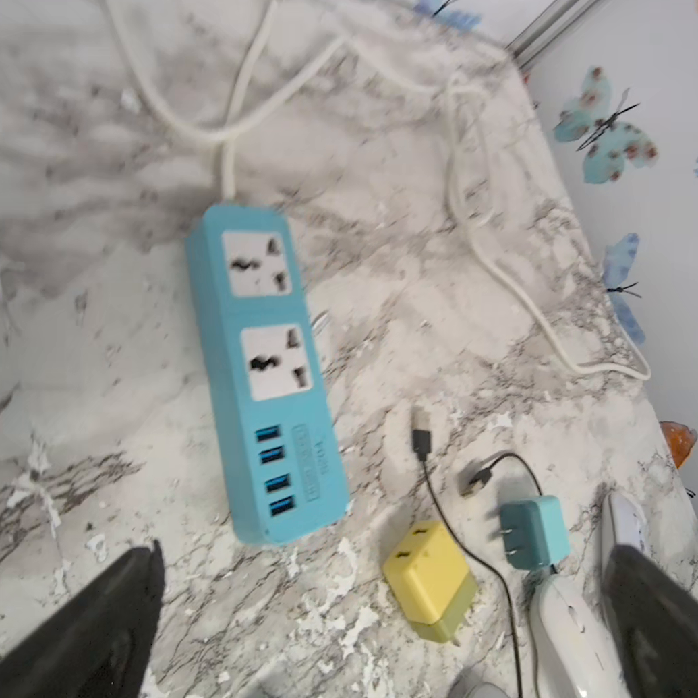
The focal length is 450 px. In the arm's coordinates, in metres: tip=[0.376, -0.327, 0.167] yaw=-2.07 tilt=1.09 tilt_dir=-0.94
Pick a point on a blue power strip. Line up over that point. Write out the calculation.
Blue power strip: at (285, 477)
Going straight down, the gripper lands at: (161, 556)
Error right in the image ≈ 0.043 m
Error up in the image ≈ 0.032 m
Image right, in the arm's axes = (cos(yaw), sin(yaw)) = (cos(-2.07), sin(-2.07)) = (-0.479, -0.878)
Image up, in the arm's axes = (-sin(yaw), cos(yaw)) = (0.878, -0.479)
Move = error right × image right + error up × image up = 0.043 × (-0.479, -0.878) + 0.032 × (0.878, -0.479) = (0.007, -0.053) m
Goal = tip + move = (0.376, -0.327) + (0.007, -0.053) = (0.383, -0.380) m
Length of the move = √(0.007² + (-0.053)²) = 0.053 m
Lined up to begin with (within 0.02 m)? 0.053 ≥ 0.02, so no
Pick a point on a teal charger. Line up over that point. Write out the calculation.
Teal charger: at (533, 527)
Going straight down, the gripper lands at: (161, 556)
Error right in the image ≈ 0.238 m
Error up in the image ≈ 0.014 m
Image right, in the arm's axes = (cos(yaw), sin(yaw)) = (cos(-2.07), sin(-2.07)) = (-0.479, -0.878)
Image up, in the arm's axes = (-sin(yaw), cos(yaw)) = (0.878, -0.479)
Move = error right × image right + error up × image up = 0.238 × (-0.479, -0.878) + 0.014 × (0.878, -0.479) = (-0.102, -0.216) m
Goal = tip + move = (0.376, -0.327) + (-0.102, -0.216) = (0.274, -0.543) m
Length of the move = √((-0.102)² + (-0.216)²) = 0.239 m
Lined up to begin with (within 0.02 m)? 0.239 ≥ 0.02, so no
